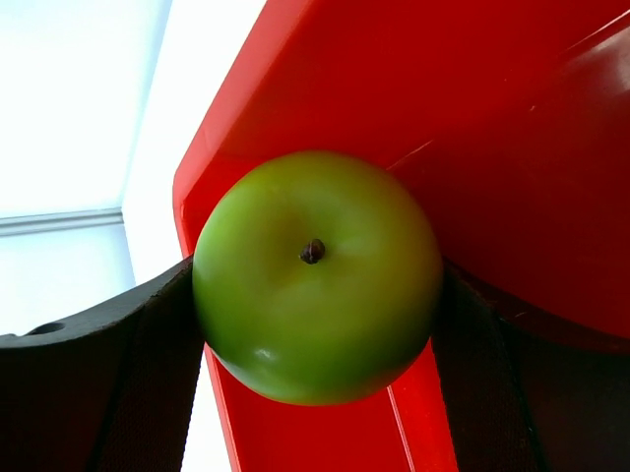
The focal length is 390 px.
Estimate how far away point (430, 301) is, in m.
0.097
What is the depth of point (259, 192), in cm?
10.3
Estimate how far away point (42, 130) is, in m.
0.487
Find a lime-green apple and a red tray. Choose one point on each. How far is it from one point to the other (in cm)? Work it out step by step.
Lime-green apple: pixel (318, 261), depth ≈ 9.3 cm
Red tray: pixel (490, 103), depth ≈ 11.4 cm
Offset across the image ≈ 6.9 cm
Depth offset = 11.4 - 9.3 = 2.1 cm
Total distance = √(offset across the image² + depth offset²) = √(6.9² + 2.1²) = 7.2 cm
